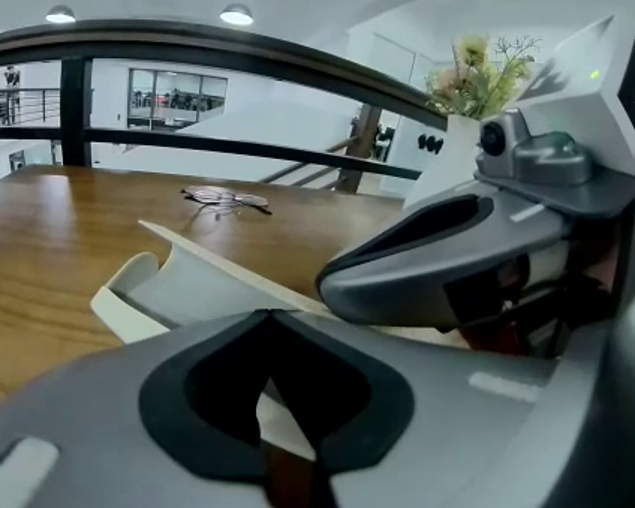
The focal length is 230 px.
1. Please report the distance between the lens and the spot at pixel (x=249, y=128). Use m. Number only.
1.727
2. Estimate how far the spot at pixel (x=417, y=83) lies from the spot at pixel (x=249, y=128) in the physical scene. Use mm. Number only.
3191
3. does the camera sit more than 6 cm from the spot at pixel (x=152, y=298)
Yes.
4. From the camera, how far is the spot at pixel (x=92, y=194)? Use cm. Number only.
20.1
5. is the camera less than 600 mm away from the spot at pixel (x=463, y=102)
Yes.
